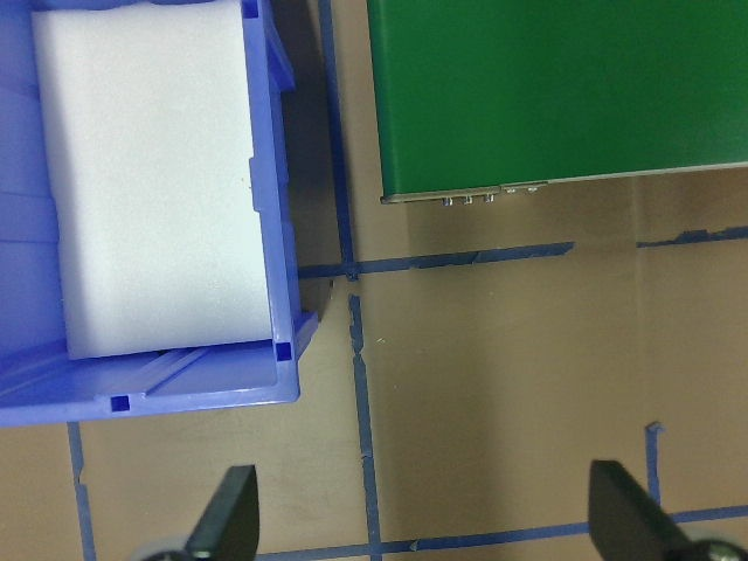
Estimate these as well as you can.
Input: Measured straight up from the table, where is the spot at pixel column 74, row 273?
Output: 3.6 centimeters
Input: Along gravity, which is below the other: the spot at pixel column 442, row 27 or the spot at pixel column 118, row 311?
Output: the spot at pixel column 118, row 311
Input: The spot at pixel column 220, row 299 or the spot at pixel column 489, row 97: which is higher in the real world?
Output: the spot at pixel column 489, row 97
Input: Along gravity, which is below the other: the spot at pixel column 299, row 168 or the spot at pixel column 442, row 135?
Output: the spot at pixel column 299, row 168
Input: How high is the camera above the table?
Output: 43.6 centimeters
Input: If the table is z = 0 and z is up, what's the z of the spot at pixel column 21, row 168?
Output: 6.2 centimeters
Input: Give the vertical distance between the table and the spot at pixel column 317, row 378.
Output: 0.0 centimeters
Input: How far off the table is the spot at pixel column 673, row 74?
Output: 7.0 centimeters
